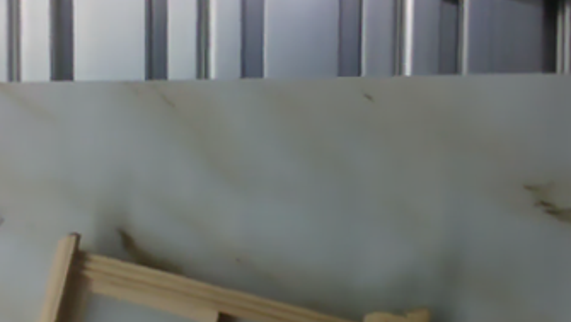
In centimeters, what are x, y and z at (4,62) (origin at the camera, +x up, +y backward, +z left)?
(4.2, -31.7, 11.8)

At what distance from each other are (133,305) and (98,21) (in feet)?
0.391

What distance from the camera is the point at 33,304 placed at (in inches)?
12.30

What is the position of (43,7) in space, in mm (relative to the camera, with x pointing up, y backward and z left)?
(64, -318, 101)

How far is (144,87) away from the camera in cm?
31.7

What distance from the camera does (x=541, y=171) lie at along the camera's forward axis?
0.322m

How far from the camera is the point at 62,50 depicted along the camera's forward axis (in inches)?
12.53

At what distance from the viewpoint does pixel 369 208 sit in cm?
31.9

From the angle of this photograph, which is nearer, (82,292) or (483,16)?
(82,292)

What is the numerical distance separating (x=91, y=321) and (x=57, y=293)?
2.4 centimetres

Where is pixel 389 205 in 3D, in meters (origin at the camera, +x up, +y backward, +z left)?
(-0.018, -0.319, -0.042)

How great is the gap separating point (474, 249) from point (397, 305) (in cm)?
3.8

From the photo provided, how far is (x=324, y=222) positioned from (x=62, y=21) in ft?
0.451

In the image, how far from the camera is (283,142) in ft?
1.045

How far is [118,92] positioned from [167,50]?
27 mm

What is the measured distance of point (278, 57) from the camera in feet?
1.055

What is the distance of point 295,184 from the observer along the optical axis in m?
0.318

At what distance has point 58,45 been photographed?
0.318m

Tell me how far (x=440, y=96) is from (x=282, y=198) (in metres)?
0.076
